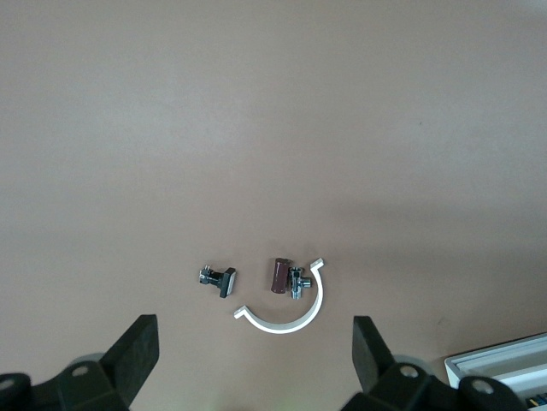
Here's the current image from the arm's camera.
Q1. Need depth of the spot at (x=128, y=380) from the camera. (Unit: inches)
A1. ~4.8 inches.

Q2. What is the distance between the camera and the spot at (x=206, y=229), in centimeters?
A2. ~62.5 centimeters.

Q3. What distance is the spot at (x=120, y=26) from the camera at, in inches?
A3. ~22.5 inches.

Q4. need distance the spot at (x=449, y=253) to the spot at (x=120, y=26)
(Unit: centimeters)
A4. ~72.5 centimeters.

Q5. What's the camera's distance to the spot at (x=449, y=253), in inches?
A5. ~24.7 inches.

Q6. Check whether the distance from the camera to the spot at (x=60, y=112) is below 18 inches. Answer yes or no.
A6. No.

